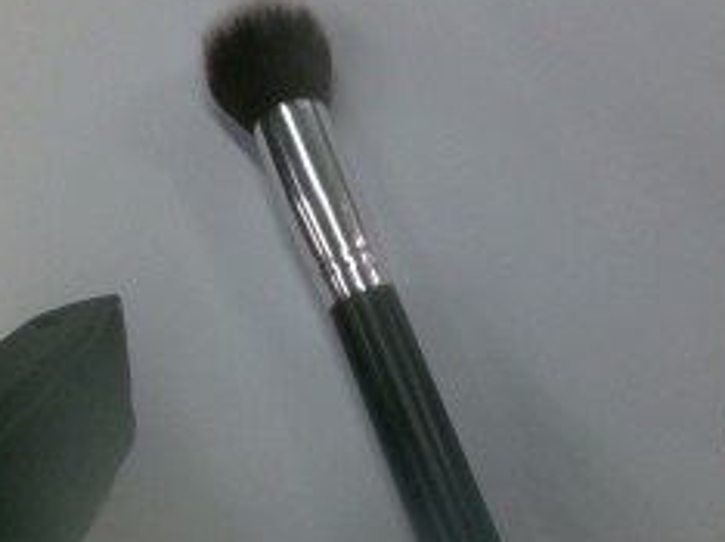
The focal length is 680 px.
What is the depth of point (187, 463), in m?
0.161
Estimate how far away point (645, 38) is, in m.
0.185
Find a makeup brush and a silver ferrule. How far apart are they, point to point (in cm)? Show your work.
Makeup brush: pixel (268, 44), depth ≈ 16.4 cm
Silver ferrule: pixel (295, 131), depth ≈ 16.3 cm
Gap in the image plane ≈ 2.3 cm
Depth gap = 16.4 − 16.3 = 0.1 cm
Distance = √(gap in the image plane² + depth gap²) = √(2.3² + 0.1²) = 2.3 cm
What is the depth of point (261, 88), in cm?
16.7
